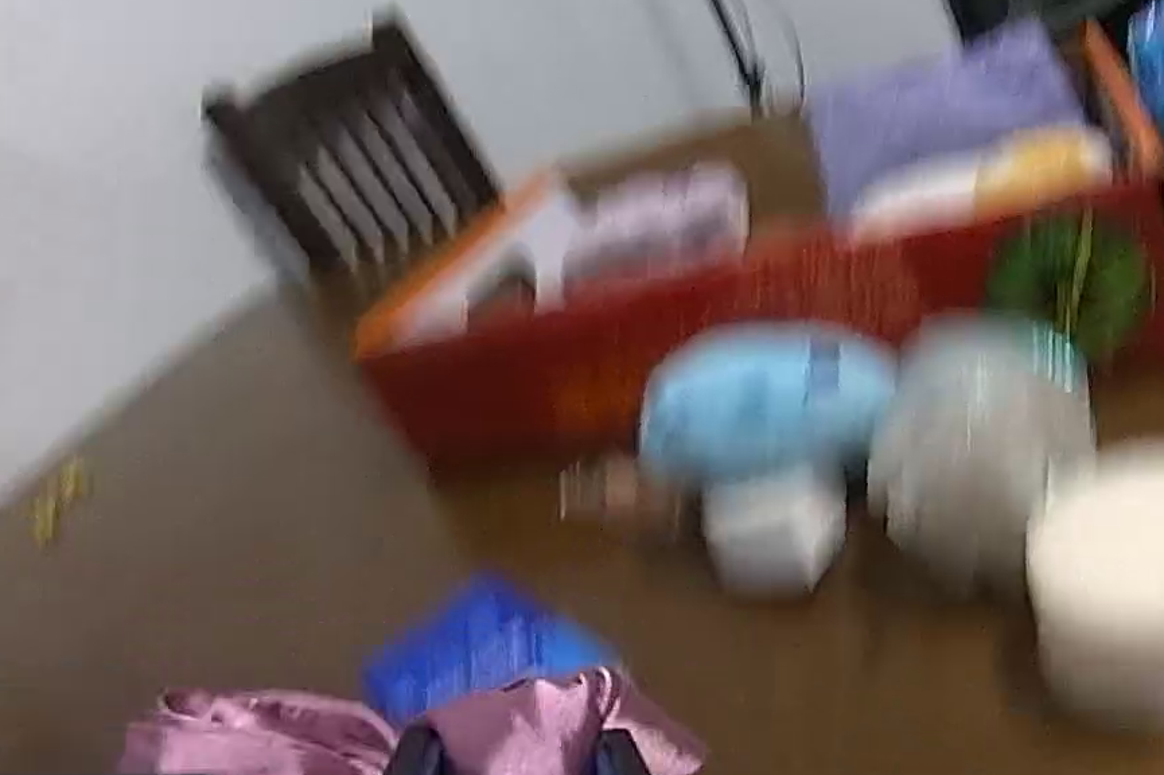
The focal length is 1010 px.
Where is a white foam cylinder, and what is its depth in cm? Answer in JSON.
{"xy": [1153, 591], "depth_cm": 17.3}
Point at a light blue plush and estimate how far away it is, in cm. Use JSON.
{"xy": [763, 396], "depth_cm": 26.9}
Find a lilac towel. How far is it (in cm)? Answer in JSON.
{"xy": [945, 120], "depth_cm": 40.8}
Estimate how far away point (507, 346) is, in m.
0.381
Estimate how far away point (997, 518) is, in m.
0.215
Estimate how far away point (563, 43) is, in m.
1.620
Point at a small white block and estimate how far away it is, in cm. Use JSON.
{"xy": [770, 537], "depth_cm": 27.1}
